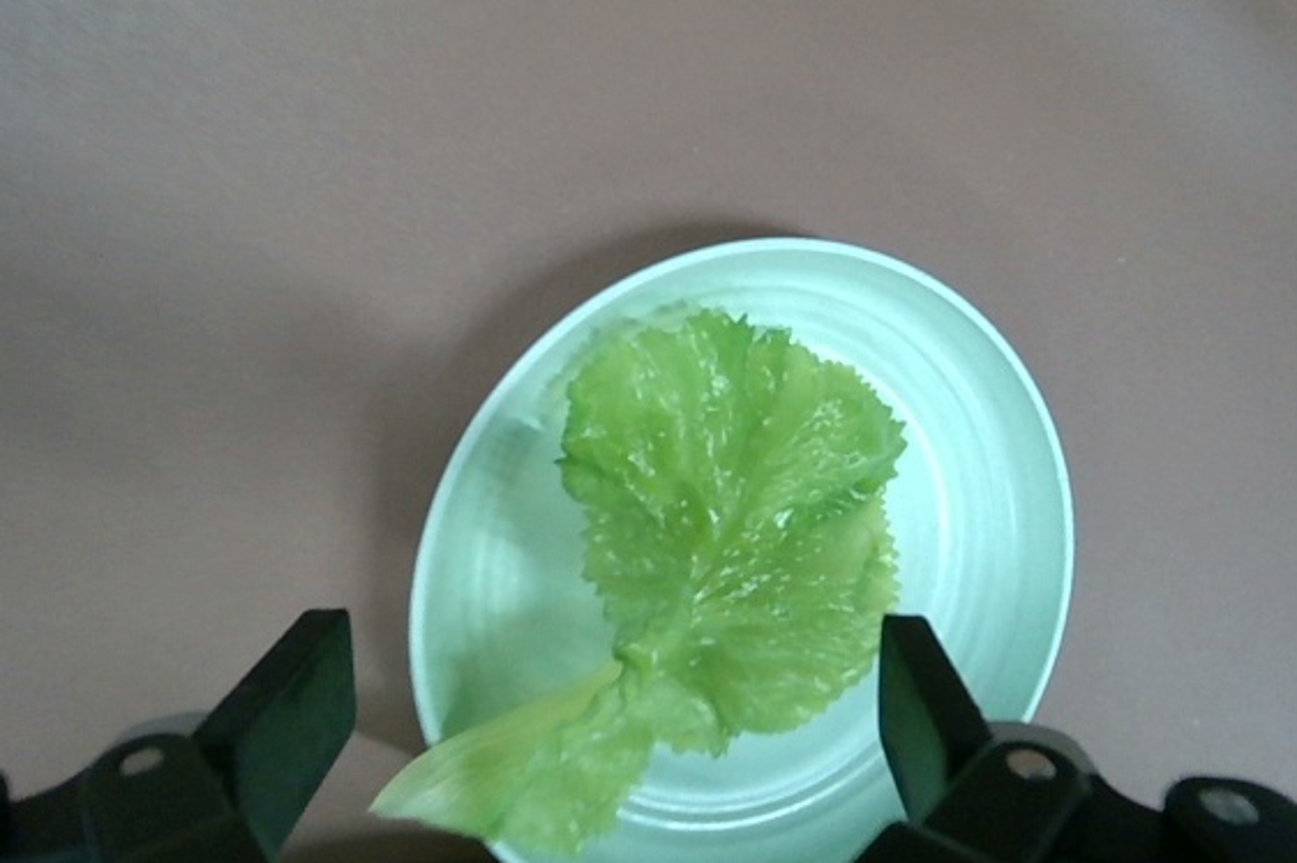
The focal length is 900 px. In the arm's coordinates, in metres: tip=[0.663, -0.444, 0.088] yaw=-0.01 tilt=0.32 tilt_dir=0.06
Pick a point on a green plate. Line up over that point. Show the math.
Green plate: at (508, 626)
Where the gripper would land: (536, 532)
Gap right in the image ≈ -0.009 m
Gap up in the image ≈ -0.025 m
Image right, in the arm's axes = (cos(yaw), sin(yaw)) = (cos(-0.01), sin(-0.01)) = (1.000, -0.010)
Image up, in the arm's axes = (-sin(yaw), cos(yaw)) = (0.010, 1.000)
Move = gap right × image right + gap up × image up = -0.009 × (1.000, -0.010) + (-0.025) × (0.010, 1.000) = (-0.009, -0.025) m
Goal = tip + move = (0.663, -0.444) + (-0.009, -0.025) = (0.654, -0.469) m
Length of the move = √((-0.009)² + (-0.025)²) = 0.027 m
Already lined up (within 0.02 m)? 0.027 ≥ 0.02, so no
